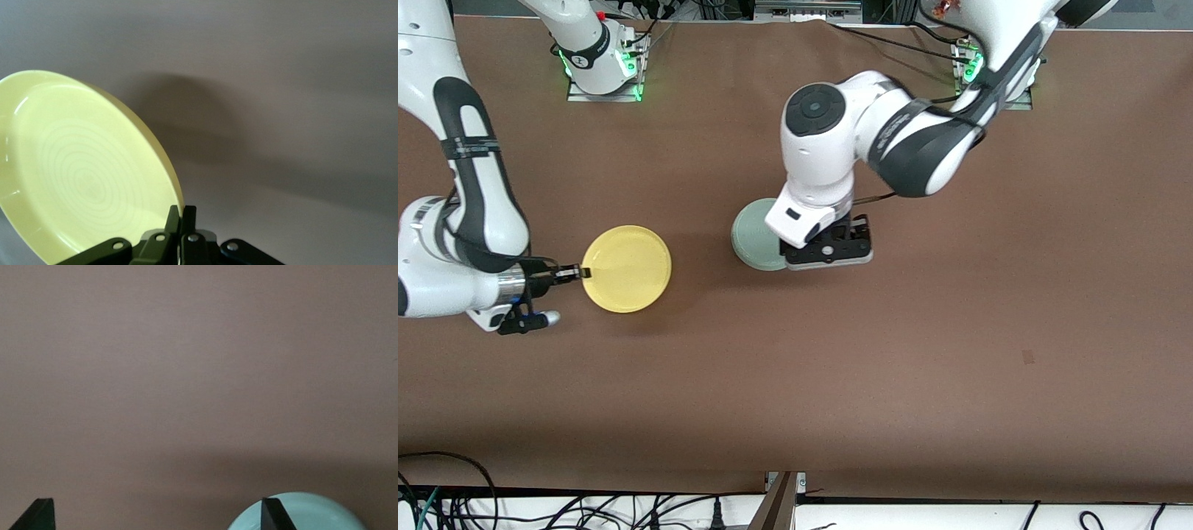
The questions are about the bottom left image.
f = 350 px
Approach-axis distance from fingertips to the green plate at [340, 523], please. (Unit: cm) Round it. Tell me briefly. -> The green plate at [340, 523] is 20 centimetres ahead.
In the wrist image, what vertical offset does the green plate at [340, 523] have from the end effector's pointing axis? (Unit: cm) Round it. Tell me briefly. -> Jog 12 centimetres down.
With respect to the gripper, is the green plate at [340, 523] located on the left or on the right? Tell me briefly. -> Easy: right.
